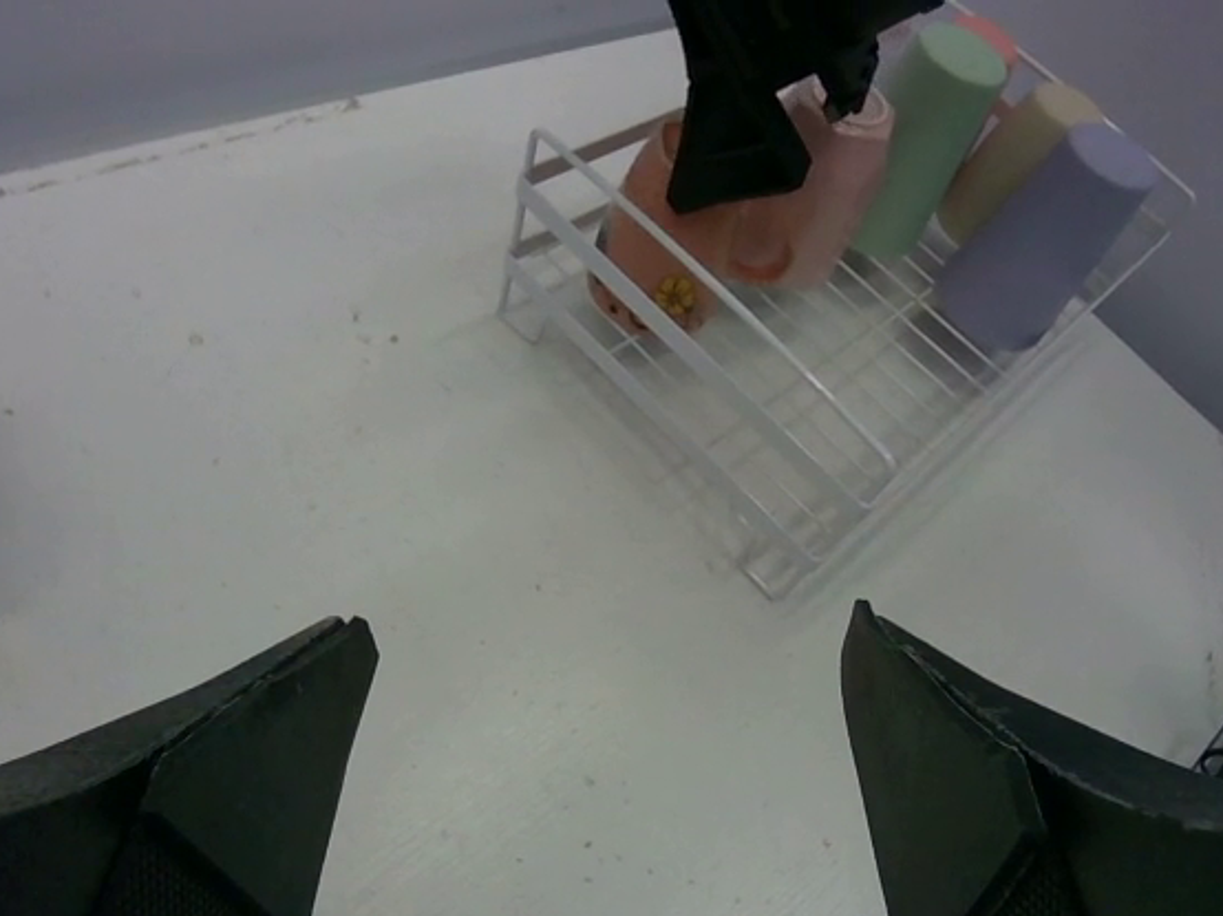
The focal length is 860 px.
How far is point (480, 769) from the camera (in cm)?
40.7
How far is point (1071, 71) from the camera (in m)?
0.710
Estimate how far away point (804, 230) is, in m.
0.523
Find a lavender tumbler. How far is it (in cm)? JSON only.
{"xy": [1005, 288], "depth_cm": 55.6}
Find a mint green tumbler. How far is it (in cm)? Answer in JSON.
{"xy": [945, 87], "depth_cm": 50.9}
